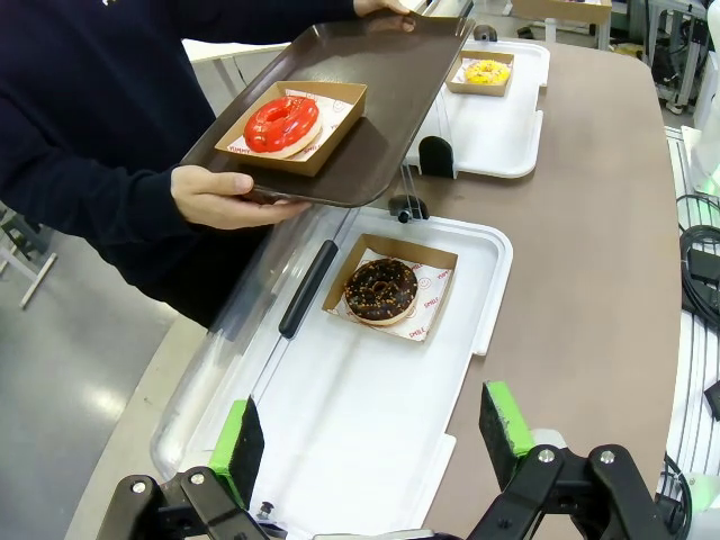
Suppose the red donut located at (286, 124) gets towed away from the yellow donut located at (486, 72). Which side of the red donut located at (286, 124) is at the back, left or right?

Right

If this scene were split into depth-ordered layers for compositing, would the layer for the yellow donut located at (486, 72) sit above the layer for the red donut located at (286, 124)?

No

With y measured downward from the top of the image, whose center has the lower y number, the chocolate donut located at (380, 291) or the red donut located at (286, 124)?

The red donut

